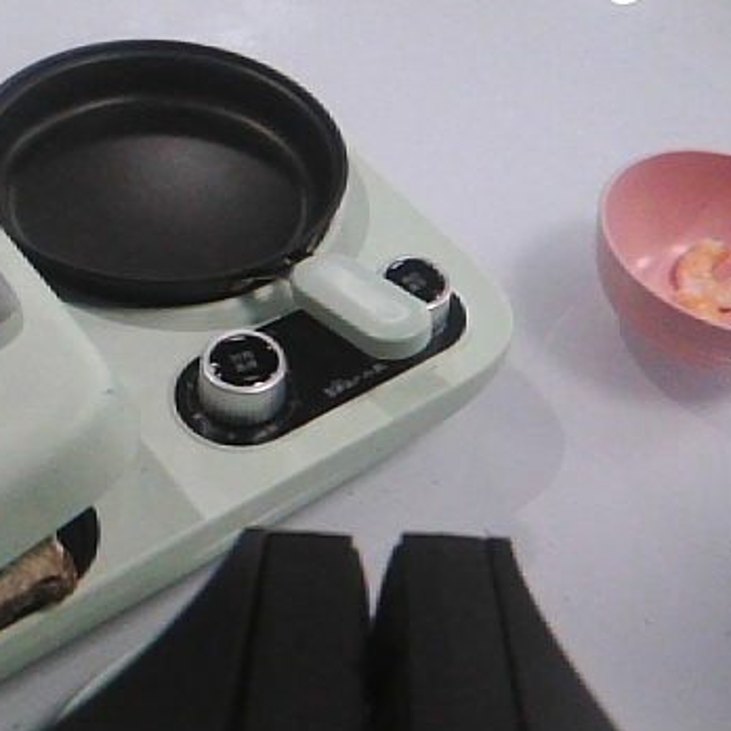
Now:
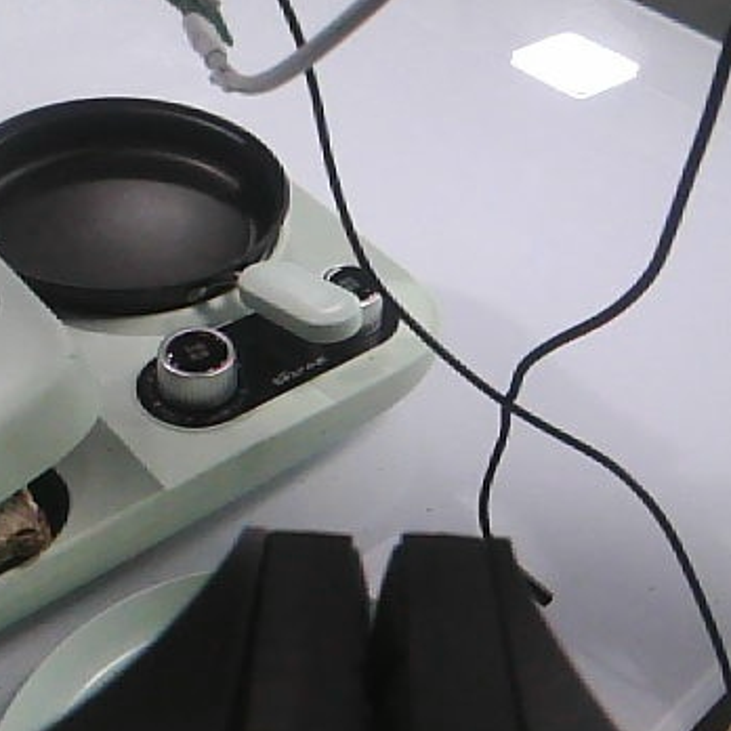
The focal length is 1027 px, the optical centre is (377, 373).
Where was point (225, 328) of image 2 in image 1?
[274, 326]
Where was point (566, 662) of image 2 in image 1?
on the gripper
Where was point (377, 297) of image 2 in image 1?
[445, 297]
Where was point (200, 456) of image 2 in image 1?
[245, 481]
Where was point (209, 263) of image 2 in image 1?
[256, 249]
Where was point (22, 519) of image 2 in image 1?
[46, 564]
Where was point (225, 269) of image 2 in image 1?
[275, 259]
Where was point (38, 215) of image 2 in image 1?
[66, 177]
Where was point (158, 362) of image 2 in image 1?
[200, 367]
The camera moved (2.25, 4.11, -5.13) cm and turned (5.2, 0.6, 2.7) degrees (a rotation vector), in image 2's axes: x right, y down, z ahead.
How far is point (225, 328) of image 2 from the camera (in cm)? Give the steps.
Same point in image 1: (274, 326)
Lens distortion: small
Corrected for the turn = (274, 326) rotated by (-5.2, -0.6, -2.7) degrees = (263, 424)
Disparity in y = 424 - 328 = 96 px
Pixels from centre = 424 - 373 = 51 px
Depth = (focal length * move down - pixels from centre * move ahead) / disparity = (1027 * 4.11 - 51 * (-5.13)) / 96 = (4220.97 - (-261.63)) / 96 = 4482.6 / 96 = 46.7 cm
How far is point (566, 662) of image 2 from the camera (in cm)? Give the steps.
Same point in image 1: it moves with the camera, so can't triangulate
Depth ~ 8.9 cm
